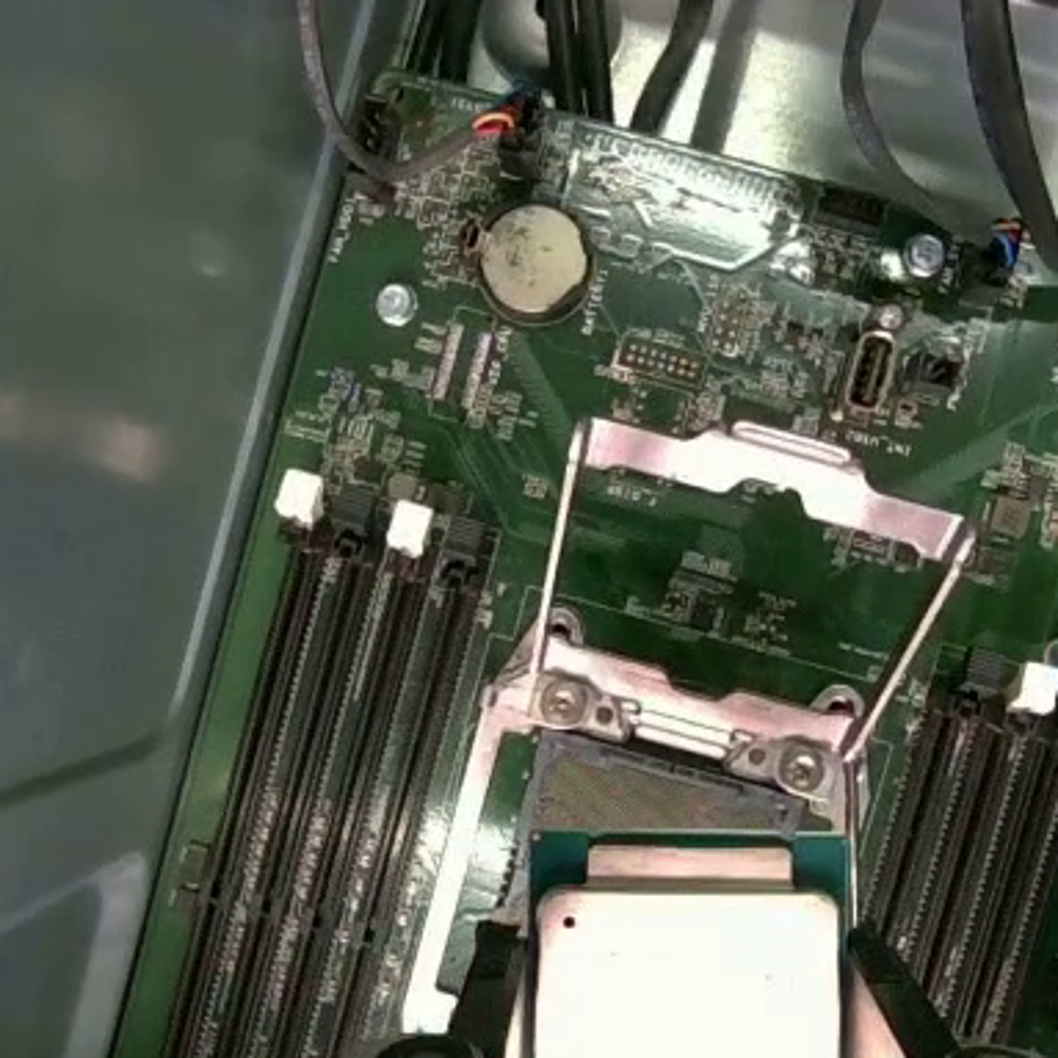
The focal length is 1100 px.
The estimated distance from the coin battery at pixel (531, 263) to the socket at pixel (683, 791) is 4.1 in.
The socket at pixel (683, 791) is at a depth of 8.2 in.
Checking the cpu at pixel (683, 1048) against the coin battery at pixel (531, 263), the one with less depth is the cpu.
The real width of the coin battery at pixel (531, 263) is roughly 0.8 in.
